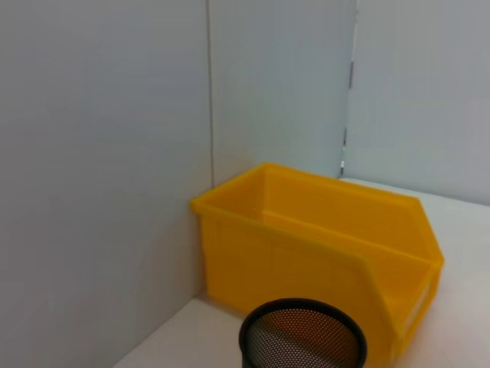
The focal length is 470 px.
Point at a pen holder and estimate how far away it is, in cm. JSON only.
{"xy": [302, 337], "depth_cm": 35.3}
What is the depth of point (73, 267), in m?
0.361
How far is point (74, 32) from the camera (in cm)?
31.7
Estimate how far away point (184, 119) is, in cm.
43.6
